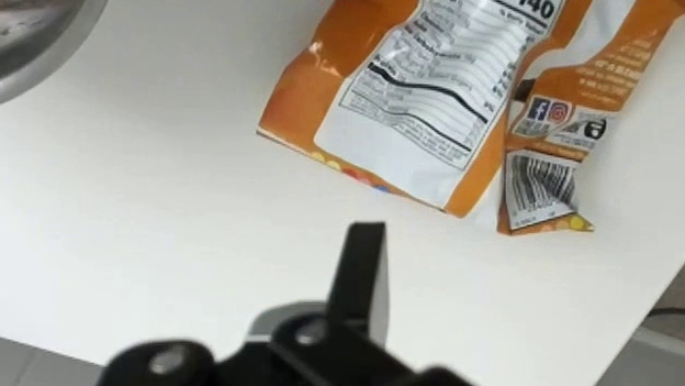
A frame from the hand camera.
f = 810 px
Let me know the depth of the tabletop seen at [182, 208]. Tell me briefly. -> Roughly 34.7 centimetres.
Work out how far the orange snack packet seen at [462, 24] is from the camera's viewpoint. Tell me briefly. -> It's roughly 24.7 centimetres from the lens.
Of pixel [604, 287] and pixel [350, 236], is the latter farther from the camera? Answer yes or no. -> no
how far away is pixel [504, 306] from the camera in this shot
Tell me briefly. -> About 36.4 centimetres from the camera.
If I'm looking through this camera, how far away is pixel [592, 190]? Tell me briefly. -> 32.9 centimetres.
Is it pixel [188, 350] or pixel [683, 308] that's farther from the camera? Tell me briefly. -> That would be pixel [683, 308].
